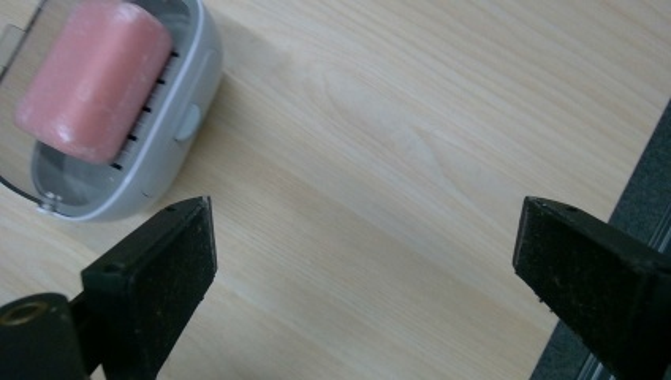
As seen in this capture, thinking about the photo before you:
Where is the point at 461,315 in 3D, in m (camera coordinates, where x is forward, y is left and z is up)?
(0.217, -0.080, -0.080)

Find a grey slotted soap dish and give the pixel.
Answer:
(178, 111)

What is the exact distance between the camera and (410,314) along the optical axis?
0.215 m

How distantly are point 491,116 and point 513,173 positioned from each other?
41mm

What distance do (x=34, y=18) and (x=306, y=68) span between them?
0.572 ft

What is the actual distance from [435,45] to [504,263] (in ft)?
0.499

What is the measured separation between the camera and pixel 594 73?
23.8cm

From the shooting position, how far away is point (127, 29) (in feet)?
0.517

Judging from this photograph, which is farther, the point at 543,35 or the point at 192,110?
the point at 543,35

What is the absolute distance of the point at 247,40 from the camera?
226 millimetres

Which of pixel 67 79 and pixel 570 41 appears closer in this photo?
pixel 67 79

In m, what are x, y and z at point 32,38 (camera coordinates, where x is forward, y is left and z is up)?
(0.214, 0.189, 0.094)

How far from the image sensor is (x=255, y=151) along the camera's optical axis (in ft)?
0.720

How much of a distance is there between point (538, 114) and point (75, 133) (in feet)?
0.882

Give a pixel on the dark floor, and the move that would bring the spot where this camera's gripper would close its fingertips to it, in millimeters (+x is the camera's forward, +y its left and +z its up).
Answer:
[641, 182], offset (774, -788, 24)

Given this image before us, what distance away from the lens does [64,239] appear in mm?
208

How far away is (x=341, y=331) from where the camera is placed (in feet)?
0.694

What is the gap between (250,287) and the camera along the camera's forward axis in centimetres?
21.1

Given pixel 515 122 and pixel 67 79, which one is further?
pixel 515 122
